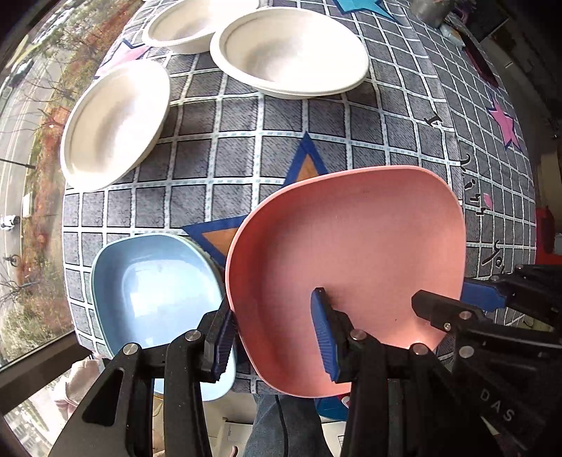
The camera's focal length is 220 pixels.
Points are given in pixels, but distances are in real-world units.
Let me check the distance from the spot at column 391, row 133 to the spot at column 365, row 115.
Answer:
About 39 mm.
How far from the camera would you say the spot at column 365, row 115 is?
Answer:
About 214 mm.
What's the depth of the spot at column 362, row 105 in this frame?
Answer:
About 213 mm.
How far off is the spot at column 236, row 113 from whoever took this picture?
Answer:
About 214 mm.
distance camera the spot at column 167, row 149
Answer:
About 213 mm.
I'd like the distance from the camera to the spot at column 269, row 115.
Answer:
About 214 mm.
